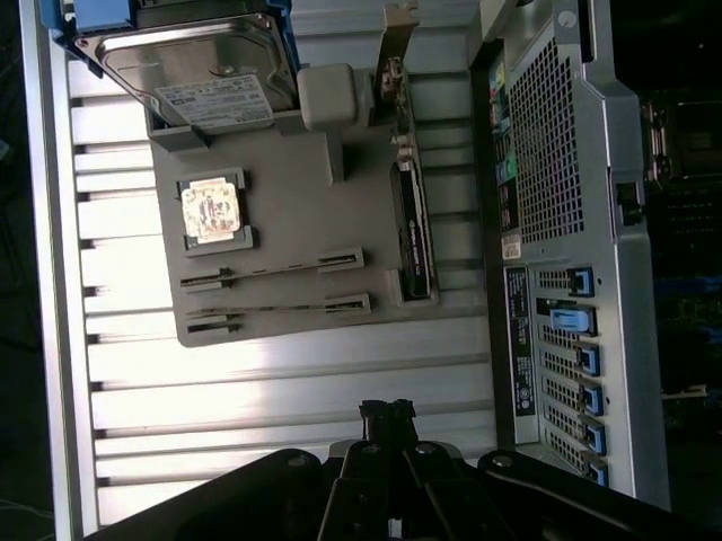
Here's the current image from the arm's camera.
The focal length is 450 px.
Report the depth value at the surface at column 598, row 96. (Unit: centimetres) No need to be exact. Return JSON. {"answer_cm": 21}
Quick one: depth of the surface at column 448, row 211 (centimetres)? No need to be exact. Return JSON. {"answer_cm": 37}
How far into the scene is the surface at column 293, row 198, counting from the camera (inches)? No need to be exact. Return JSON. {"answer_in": 14}
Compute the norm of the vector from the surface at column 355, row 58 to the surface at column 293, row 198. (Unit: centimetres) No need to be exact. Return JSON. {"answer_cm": 13}
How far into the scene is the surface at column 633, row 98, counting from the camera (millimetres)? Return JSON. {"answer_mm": 203}
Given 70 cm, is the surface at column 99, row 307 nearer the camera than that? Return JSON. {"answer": true}
